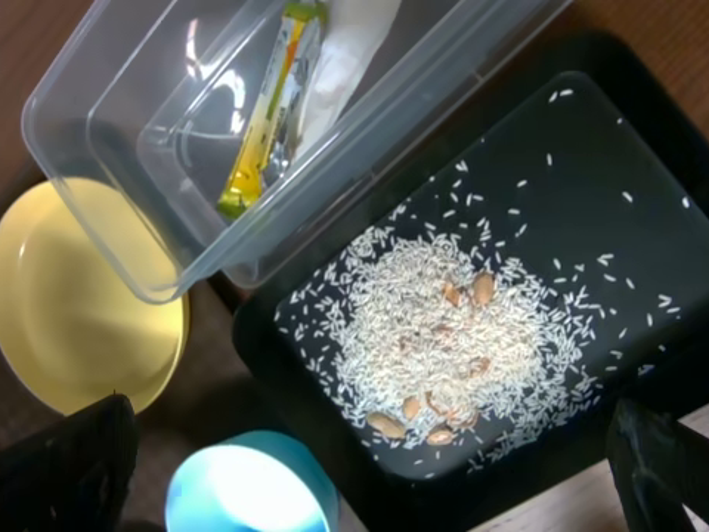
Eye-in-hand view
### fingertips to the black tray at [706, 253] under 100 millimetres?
no

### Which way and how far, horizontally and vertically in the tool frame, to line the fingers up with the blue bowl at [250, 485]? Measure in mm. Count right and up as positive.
[-87, -224]

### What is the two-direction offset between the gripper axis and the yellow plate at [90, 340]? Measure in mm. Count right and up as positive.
[-221, -141]

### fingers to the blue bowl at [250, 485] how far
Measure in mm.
301

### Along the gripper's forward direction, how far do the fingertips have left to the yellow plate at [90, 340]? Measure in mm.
246

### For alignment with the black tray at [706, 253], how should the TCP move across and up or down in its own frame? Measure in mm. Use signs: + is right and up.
[181, -29]

